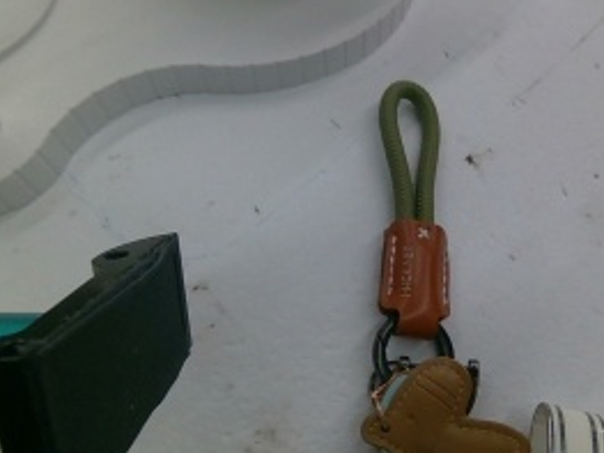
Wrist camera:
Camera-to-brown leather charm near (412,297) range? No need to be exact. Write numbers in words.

One hundred sixty millimetres.

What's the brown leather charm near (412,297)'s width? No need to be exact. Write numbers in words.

Twenty-two millimetres.

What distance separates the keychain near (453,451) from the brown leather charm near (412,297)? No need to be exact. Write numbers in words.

Forty-seven millimetres.

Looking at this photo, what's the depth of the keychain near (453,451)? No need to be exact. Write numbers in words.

One hundred forty-four millimetres.

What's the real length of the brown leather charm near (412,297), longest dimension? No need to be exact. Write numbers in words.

Thirty-nine millimetres.

